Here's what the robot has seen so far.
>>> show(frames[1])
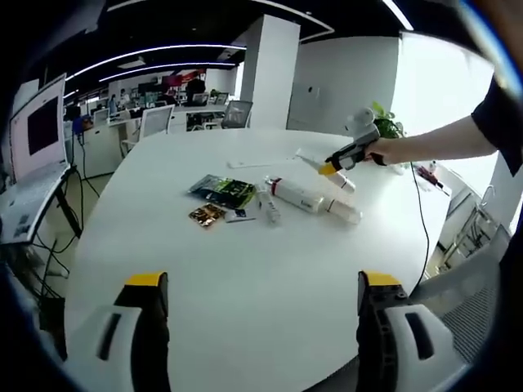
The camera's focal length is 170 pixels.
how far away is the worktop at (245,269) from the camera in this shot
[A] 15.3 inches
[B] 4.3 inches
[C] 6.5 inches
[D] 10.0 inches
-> [D] 10.0 inches
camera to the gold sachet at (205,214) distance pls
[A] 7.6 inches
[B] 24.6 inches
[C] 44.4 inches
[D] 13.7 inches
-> [D] 13.7 inches
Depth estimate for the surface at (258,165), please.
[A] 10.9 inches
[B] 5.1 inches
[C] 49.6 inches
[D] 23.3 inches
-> [D] 23.3 inches
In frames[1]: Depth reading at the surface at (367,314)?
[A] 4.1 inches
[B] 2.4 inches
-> [B] 2.4 inches
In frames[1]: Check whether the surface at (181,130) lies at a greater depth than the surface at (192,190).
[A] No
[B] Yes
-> [B] Yes
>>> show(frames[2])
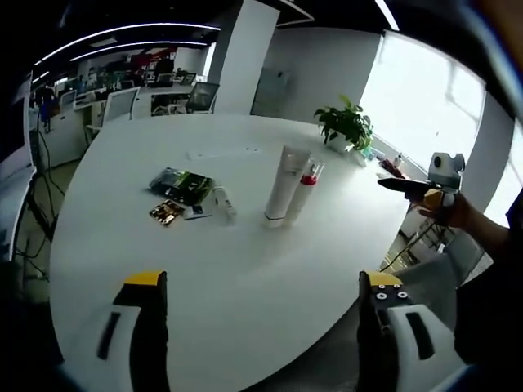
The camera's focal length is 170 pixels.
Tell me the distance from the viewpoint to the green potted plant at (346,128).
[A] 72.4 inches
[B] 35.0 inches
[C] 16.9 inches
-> [B] 35.0 inches
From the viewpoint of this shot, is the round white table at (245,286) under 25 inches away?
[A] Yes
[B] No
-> [A] Yes
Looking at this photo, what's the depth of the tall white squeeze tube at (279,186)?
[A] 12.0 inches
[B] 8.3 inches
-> [A] 12.0 inches
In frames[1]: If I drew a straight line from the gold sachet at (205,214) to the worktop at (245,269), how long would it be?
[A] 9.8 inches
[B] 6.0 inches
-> [B] 6.0 inches
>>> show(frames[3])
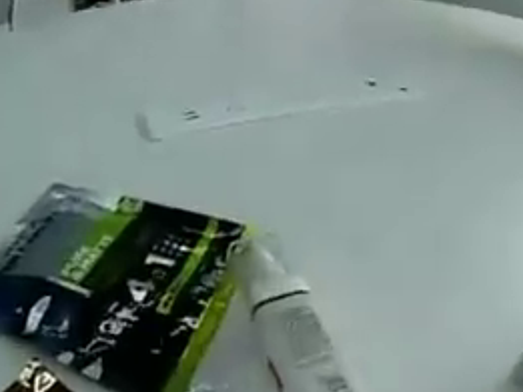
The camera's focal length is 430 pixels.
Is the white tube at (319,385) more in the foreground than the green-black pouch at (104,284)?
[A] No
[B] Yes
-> [B] Yes
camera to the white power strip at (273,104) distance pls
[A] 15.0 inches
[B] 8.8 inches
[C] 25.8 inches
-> [A] 15.0 inches
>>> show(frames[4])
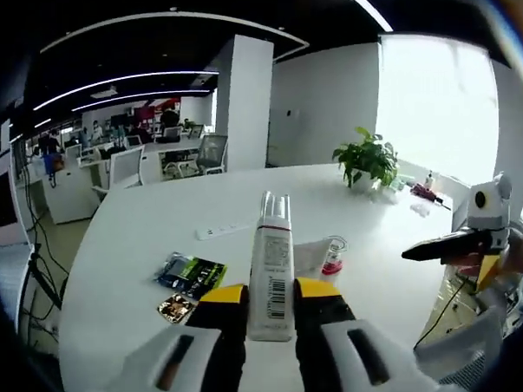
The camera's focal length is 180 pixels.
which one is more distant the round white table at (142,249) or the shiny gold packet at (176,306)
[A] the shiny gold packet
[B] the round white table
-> [B] the round white table
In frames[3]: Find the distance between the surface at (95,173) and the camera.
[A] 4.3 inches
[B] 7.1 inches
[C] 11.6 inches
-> [C] 11.6 inches
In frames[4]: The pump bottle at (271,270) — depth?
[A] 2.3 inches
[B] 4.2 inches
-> [B] 4.2 inches
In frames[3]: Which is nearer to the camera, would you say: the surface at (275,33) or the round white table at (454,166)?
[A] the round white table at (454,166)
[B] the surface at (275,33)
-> [A] the round white table at (454,166)
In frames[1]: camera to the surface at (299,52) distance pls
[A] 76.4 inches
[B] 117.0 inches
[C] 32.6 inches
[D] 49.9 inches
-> [B] 117.0 inches
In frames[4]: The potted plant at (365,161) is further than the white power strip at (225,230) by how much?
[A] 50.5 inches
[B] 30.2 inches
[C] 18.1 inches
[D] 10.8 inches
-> [D] 10.8 inches
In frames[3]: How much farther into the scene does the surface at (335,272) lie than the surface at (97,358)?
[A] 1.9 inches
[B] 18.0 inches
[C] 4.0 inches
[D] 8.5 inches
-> [A] 1.9 inches
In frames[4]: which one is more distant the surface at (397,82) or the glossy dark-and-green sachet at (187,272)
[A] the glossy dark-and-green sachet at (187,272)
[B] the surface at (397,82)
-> [B] the surface at (397,82)
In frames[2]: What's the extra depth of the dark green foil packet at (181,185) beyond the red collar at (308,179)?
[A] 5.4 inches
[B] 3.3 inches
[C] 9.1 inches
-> [B] 3.3 inches
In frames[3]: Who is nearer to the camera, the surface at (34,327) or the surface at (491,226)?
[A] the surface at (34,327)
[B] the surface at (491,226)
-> [A] the surface at (34,327)
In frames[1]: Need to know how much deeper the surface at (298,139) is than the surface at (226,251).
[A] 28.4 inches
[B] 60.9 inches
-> [A] 28.4 inches
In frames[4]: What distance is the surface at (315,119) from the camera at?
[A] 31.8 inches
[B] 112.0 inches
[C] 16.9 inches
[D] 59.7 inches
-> [B] 112.0 inches
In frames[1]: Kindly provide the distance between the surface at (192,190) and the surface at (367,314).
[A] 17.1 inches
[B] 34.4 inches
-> [A] 17.1 inches
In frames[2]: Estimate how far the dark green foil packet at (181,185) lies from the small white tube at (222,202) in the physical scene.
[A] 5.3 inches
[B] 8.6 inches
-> [A] 5.3 inches
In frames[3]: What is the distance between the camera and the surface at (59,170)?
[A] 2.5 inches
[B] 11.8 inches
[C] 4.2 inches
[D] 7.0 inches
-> [B] 11.8 inches
